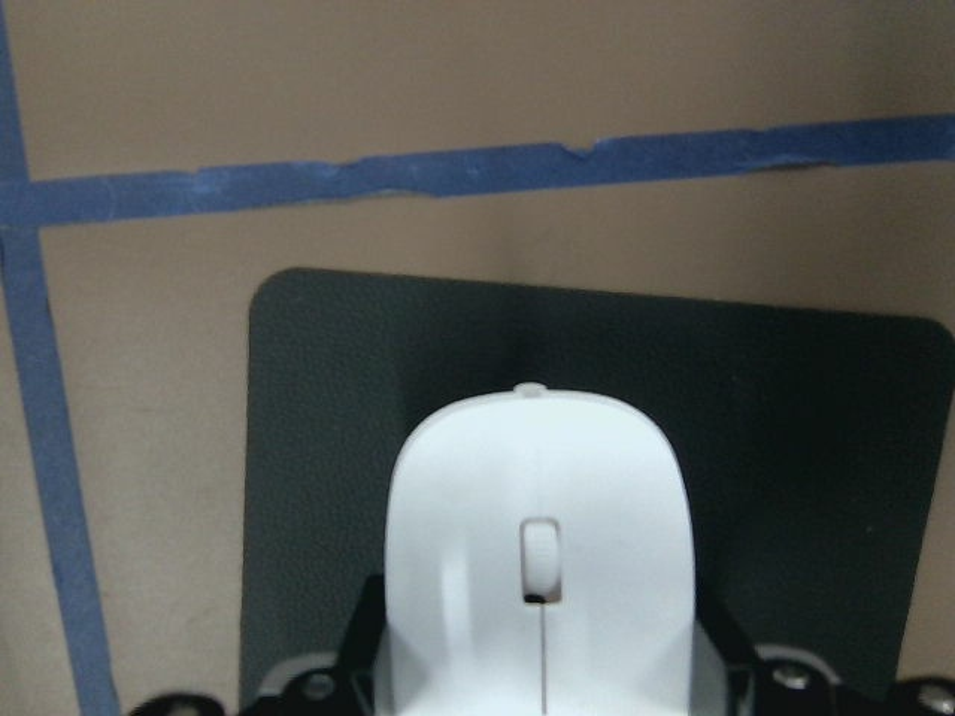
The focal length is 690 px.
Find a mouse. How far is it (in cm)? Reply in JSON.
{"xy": [539, 530], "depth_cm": 12.9}
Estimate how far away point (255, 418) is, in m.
0.159
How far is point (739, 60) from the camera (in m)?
0.151
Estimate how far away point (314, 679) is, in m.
0.112
